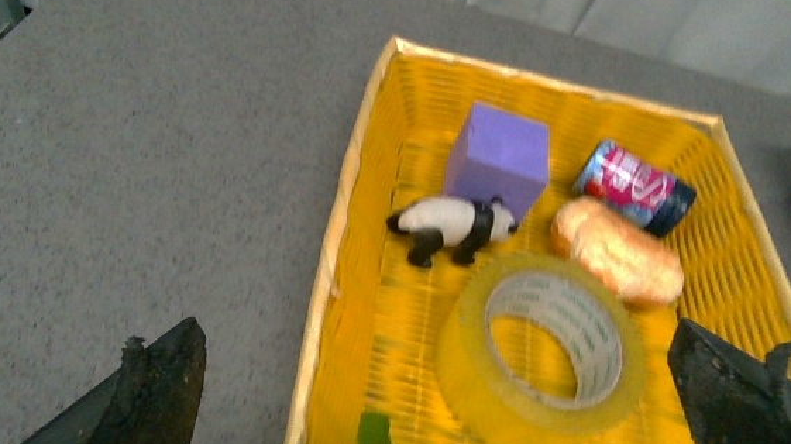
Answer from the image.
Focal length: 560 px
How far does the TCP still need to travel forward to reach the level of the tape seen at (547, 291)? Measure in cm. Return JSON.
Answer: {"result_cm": 20.8}
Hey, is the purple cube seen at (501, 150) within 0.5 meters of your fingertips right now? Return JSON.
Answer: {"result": true}
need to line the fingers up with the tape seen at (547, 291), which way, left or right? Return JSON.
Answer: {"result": "right"}
